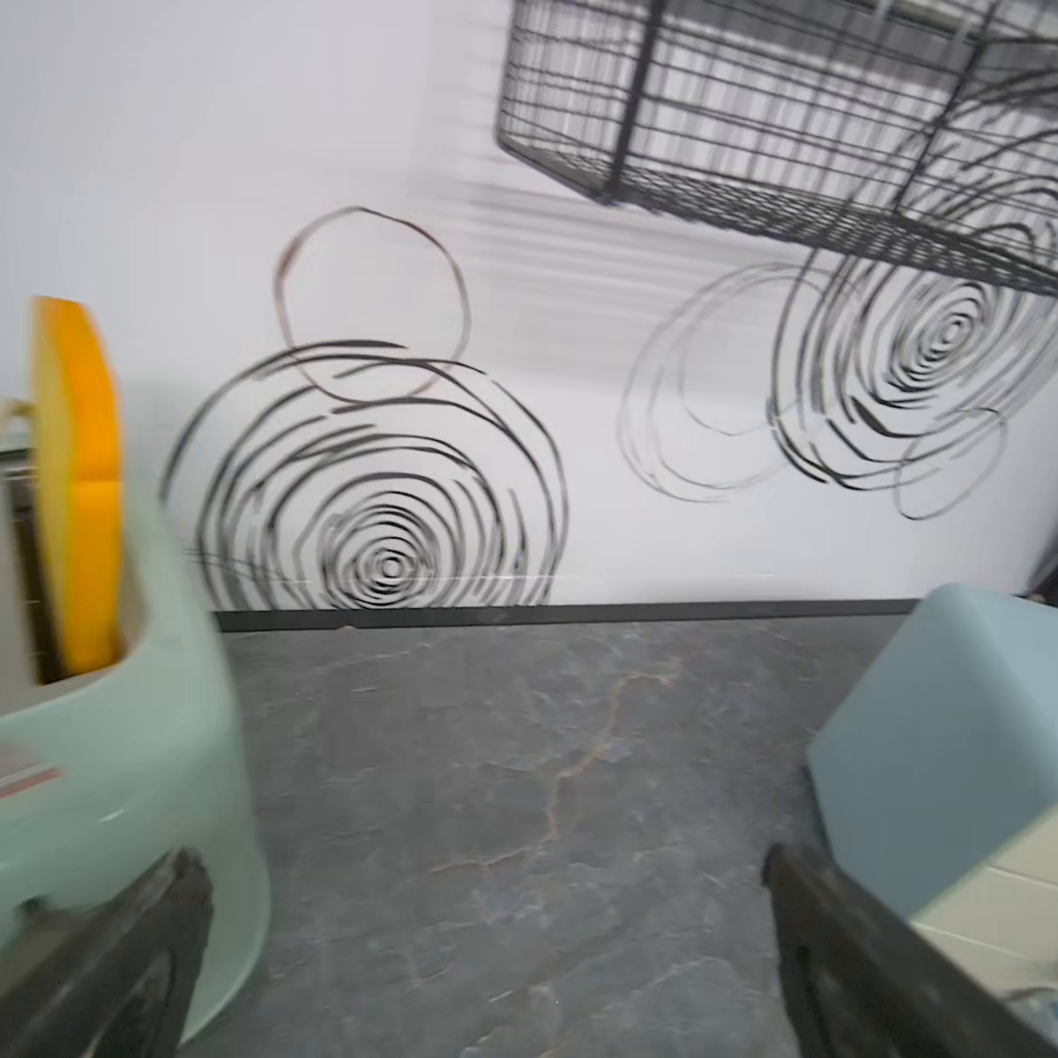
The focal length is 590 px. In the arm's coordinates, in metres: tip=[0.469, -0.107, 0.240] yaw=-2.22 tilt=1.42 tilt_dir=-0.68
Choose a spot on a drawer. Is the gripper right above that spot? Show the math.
Drawer: pixel (1018, 714)
Spot straight below the gripper: below the image
Offset right in the image ≈ 0.258 m
Offset up in the image ≈ 0.122 m
Image right, in the arm's axes = (cos(yaw), sin(yaw)) = (cos(-2.22), sin(-2.22)) = (-0.605, -0.797)
Image up, in the arm's axes = (-sin(yaw), cos(yaw)) = (0.797, -0.605)
Move = offset right * image right + offset up * image up = 0.258 * (-0.605, -0.797) + 0.122 * (0.797, -0.605) = (-0.059, -0.279) m
New position = tip + move = (0.469, -0.107) + (-0.059, -0.279) = (0.410, -0.386) m
Distance to move = sqrt((-0.059)^2 + (-0.279)^2) = 0.285 m
Lined up (within 0.02 m)? 0.285 >= 0.02, so no
